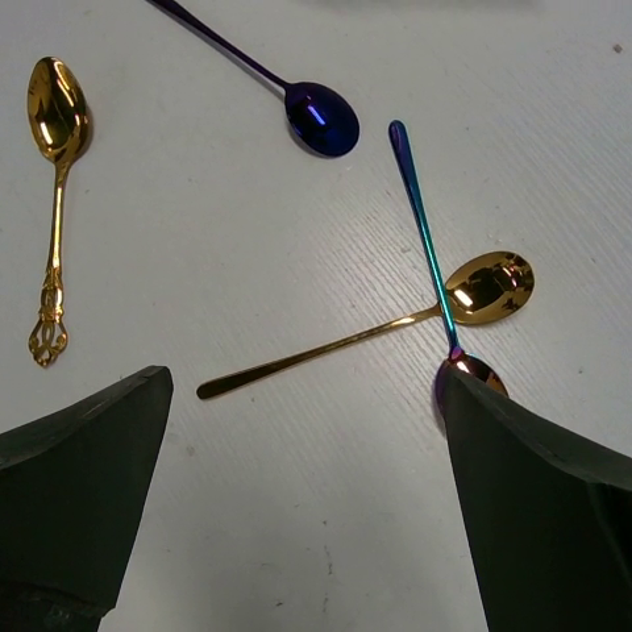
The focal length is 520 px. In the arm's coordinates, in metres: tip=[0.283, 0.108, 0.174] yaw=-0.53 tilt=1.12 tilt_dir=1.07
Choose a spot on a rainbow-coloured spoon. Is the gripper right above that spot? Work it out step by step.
Rainbow-coloured spoon: at (421, 224)
Spot straight below the gripper: (335, 414)
Gap right in the picture ≈ 0.055 m
Gap up in the picture ≈ 0.117 m
Picture right, in the arm's axes = (cos(yaw), sin(yaw)) = (cos(-0.53), sin(-0.53)) = (0.863, -0.506)
Picture up, in the arm's axes = (-sin(yaw), cos(yaw)) = (0.506, 0.863)
Move = gap right × picture right + gap up × picture up = 0.055 × (0.863, -0.506) + 0.117 × (0.506, 0.863) = (0.107, 0.073) m
Target = tip + move = (0.283, 0.108) + (0.107, 0.073) = (0.390, 0.181) m
Distance to move = √(0.107² + 0.073²) = 0.130 m
Lined up (within 0.02 m)? 0.130 ≥ 0.02, so no
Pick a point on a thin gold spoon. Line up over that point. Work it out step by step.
Thin gold spoon: at (340, 345)
Spot straight below the gripper: (335, 414)
Gap right in the picture ≈ 0.003 m
Gap up in the picture ≈ 0.040 m
Picture right, in the arm's axes = (cos(yaw), sin(yaw)) = (cos(-0.53), sin(-0.53)) = (0.863, -0.506)
Picture up, in the arm's axes = (-sin(yaw), cos(yaw)) = (0.506, 0.863)
Move = gap right × picture right + gap up × picture up = 0.003 × (0.863, -0.506) + 0.040 × (0.506, 0.863) = (0.023, 0.033) m
Target = tip + move = (0.283, 0.108) + (0.023, 0.033) = (0.306, 0.141) m
Distance to move = √(0.023² + 0.033²) = 0.040 m
Lined up before the move (within 0.02 m)? 0.040 ≥ 0.02, so no
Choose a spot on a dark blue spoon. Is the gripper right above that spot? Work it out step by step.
Dark blue spoon: at (320, 117)
Spot straight below the gripper: (335, 414)
Gap right in the picture ≈ -0.009 m
Gap up in the picture ≈ 0.187 m
Picture right, in the arm's axes = (cos(yaw), sin(yaw)) = (cos(-0.53), sin(-0.53)) = (0.863, -0.506)
Picture up, in the arm's axes = (-sin(yaw), cos(yaw)) = (0.506, 0.863)
Move = gap right × picture right + gap up × picture up = -0.009 × (0.863, -0.506) + 0.187 × (0.506, 0.863) = (0.087, 0.166) m
Target = tip + move = (0.283, 0.108) + (0.087, 0.166) = (0.370, 0.274) m
Distance to move = √(0.087² + 0.166²) = 0.187 m
Lined up (within 0.02 m)? 0.187 ≥ 0.02, so no
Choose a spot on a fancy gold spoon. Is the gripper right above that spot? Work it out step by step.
Fancy gold spoon: at (57, 119)
Spot straight below the gripper: (335, 414)
Gap right in the picture ≈ -0.184 m
Gap up in the picture ≈ 0.192 m
Picture right, in the arm's axes = (cos(yaw), sin(yaw)) = (cos(-0.53), sin(-0.53)) = (0.863, -0.506)
Picture up, in the arm's axes = (-sin(yaw), cos(yaw)) = (0.506, 0.863)
Move = gap right × picture right + gap up × picture up = -0.184 × (0.863, -0.506) + 0.192 × (0.506, 0.863) = (-0.062, 0.259) m
Target = tip + move = (0.283, 0.108) + (-0.062, 0.259) = (0.221, 0.367) m
Distance to move = √((-0.062)² + 0.259²) = 0.266 m
Lined up (within 0.02 m)? 0.266 ≥ 0.02, so no
